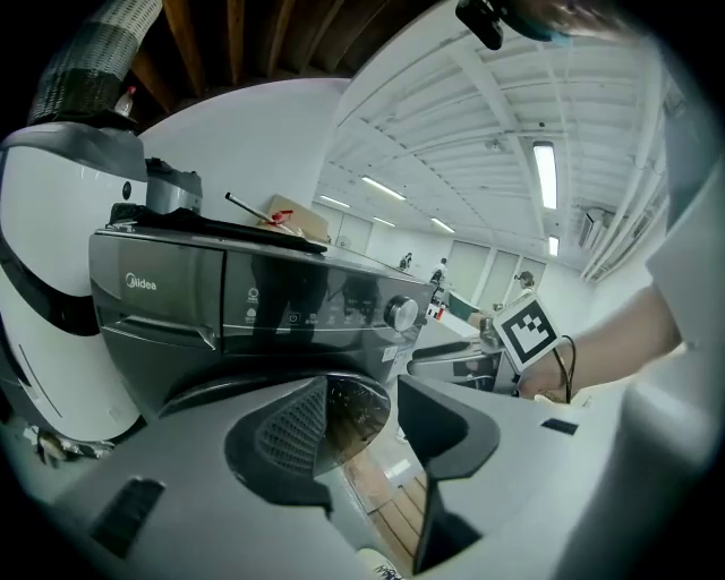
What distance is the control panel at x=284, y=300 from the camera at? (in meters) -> I'd estimate 0.20 m.
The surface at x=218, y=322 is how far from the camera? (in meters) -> 0.16 m, roughly.
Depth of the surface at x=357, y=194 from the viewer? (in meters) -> The surface at x=357, y=194 sits about 4.80 m away.
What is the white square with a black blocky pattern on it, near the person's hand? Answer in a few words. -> A fiducial marker
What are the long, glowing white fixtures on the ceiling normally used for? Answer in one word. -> Lighting
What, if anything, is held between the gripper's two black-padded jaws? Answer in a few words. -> Nothing, they're empty
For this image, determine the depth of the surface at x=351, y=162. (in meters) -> Approximately 3.13 m.
